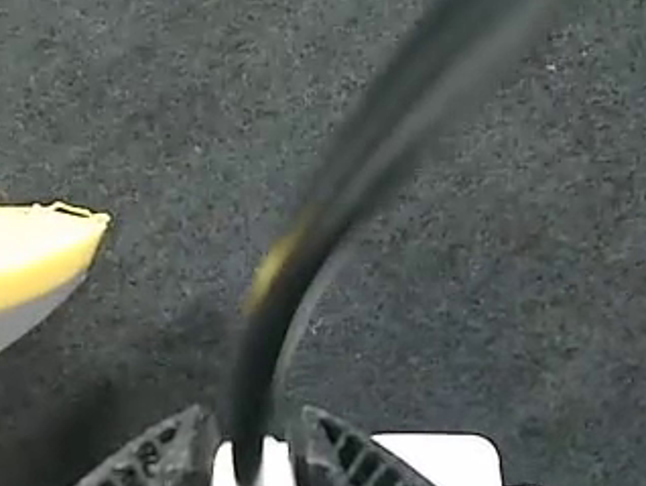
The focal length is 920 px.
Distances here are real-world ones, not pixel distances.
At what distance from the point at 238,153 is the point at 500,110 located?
53 mm

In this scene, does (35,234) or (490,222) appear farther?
(490,222)

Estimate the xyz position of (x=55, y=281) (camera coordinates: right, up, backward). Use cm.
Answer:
(-3.8, -0.6, -13.1)

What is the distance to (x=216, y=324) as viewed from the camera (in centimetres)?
17.2

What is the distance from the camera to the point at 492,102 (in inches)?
7.43

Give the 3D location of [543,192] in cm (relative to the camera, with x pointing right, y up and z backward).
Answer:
(4.3, 1.0, -18.0)

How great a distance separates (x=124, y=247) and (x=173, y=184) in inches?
0.64

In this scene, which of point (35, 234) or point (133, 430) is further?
point (133, 430)

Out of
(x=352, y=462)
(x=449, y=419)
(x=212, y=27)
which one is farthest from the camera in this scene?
(x=212, y=27)

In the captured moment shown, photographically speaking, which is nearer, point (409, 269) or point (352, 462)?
point (352, 462)

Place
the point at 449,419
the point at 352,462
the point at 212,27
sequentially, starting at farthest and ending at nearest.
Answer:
the point at 212,27, the point at 449,419, the point at 352,462

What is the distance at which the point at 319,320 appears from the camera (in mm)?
171

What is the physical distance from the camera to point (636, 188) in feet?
0.588

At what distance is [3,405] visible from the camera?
168 millimetres

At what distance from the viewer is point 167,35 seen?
0.657ft

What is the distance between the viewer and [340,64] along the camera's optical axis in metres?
0.195

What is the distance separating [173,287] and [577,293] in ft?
0.249

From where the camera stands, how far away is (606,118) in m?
0.186

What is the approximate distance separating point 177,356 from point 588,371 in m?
0.075

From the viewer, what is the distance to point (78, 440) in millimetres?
164

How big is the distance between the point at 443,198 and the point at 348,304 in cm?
2.9

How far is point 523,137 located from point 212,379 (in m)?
0.077

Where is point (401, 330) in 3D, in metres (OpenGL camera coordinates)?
(0.014, -0.016, -0.170)
